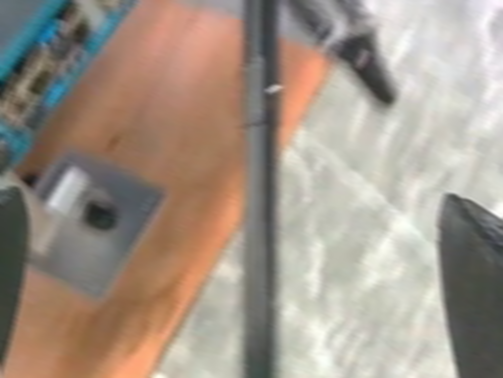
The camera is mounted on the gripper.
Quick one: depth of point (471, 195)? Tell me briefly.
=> Measured from the camera, point (471, 195) is 62.6cm away.
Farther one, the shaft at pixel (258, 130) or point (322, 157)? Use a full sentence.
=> Of the two, the shaft at pixel (258, 130) and point (322, 157), the farther is point (322, 157).
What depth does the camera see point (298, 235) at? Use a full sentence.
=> The distance from the camera to point (298, 235) comes out to 63.3cm.
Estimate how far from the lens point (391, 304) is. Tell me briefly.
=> The camera is separated from point (391, 304) by 59.9cm.
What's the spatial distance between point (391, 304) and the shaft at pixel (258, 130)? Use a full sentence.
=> The Euclidean distance from point (391, 304) to the shaft at pixel (258, 130) measures 44.3cm.
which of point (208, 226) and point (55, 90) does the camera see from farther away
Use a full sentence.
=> Of point (208, 226) and point (55, 90), the one sitting further away is point (208, 226).
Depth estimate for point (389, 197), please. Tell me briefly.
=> Along the camera's viewing axis, point (389, 197) is 63.6cm out.
